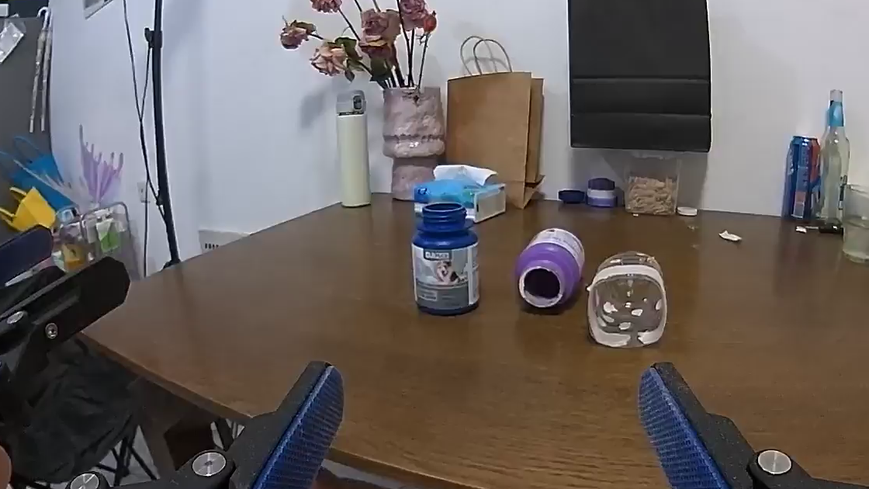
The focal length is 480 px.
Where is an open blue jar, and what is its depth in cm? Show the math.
Location: (446, 266)
Endpoints: (445, 202), (445, 314)
Apparent size = 314 − 202 = 112 px
True size ≈ 10.4 cm
Depth = focal length × true size / apparent size = 480 × 10.4 / 112 = 44.6 cm
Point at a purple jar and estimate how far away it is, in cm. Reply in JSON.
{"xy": [549, 270], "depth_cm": 42.9}
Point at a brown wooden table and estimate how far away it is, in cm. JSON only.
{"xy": [499, 402], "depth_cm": 31.1}
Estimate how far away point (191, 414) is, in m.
0.474
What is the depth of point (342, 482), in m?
0.406
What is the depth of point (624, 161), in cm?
93.5
